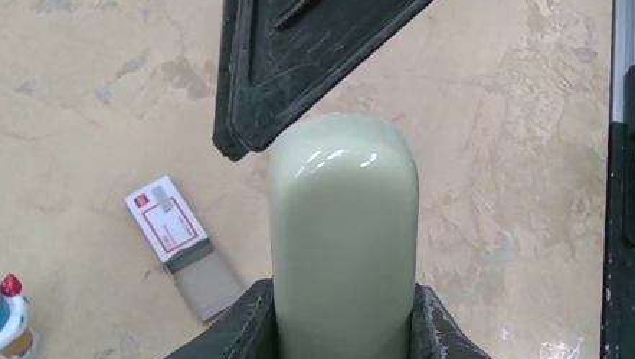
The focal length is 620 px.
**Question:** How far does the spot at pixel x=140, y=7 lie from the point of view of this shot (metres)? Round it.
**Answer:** Approximately 0.64 metres.

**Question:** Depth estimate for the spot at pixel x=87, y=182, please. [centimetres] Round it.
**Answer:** Approximately 53 centimetres.

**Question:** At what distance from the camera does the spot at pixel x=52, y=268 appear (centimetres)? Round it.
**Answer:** Approximately 48 centimetres.

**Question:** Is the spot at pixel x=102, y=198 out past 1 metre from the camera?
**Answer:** No.

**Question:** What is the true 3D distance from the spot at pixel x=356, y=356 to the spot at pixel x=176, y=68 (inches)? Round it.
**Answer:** Approximately 20 inches.

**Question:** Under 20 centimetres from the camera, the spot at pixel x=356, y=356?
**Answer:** Yes.

